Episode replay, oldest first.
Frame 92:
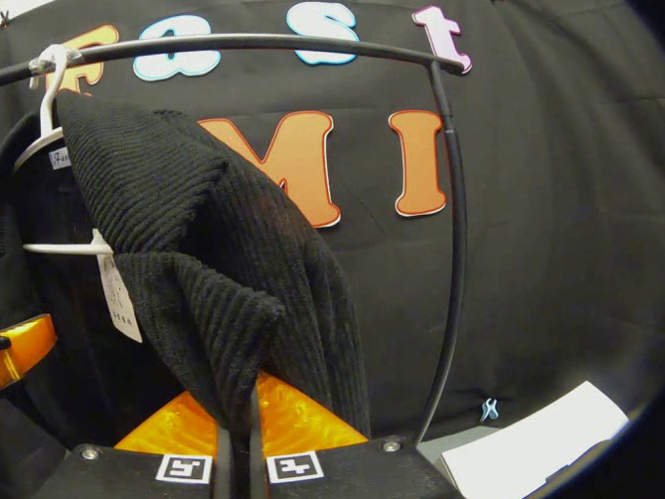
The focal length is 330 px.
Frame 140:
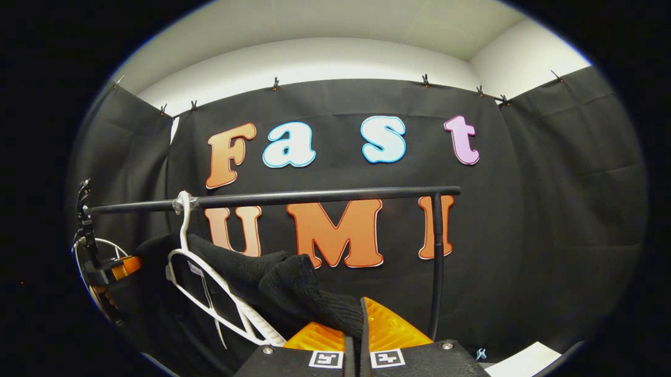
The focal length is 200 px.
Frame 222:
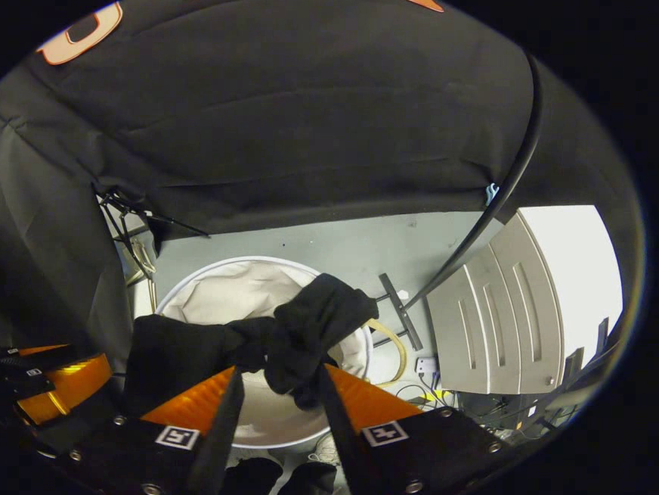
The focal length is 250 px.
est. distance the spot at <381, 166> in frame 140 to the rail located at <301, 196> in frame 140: 0.562 m
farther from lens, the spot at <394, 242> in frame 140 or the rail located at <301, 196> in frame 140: the spot at <394, 242> in frame 140
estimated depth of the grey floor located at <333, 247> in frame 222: 0.999 m
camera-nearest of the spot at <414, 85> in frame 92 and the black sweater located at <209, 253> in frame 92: the black sweater located at <209, 253> in frame 92
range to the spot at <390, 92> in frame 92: 0.730 m
